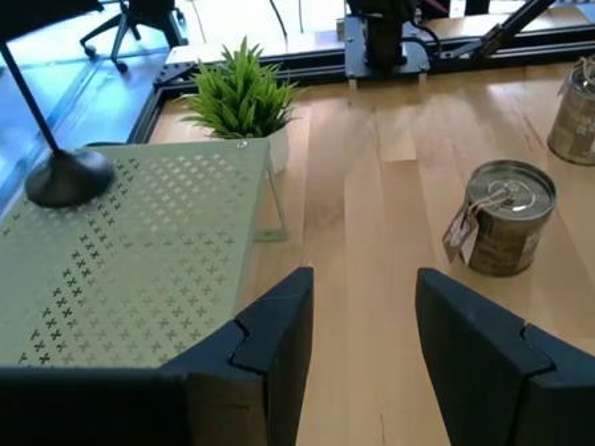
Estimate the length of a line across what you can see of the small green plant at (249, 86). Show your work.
Real size ≈ 9.6 cm
Opposite edges: (210, 126), (271, 65)
Size in pixels = sqrt((271 - 210)^2 + (126 - 65)^2) = 86 px
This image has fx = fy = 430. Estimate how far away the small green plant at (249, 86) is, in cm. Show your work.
Depth = focal length * real size / size in pixels = 430 * 9.6 / 86 = 48.0 cm
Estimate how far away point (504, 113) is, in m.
0.590
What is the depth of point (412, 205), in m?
0.501
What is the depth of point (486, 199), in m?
0.375
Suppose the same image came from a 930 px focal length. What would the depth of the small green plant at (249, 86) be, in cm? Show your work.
Depth = focal length * real size / size in pixels = 930 * 9.6 / 86 = 103.8 cm
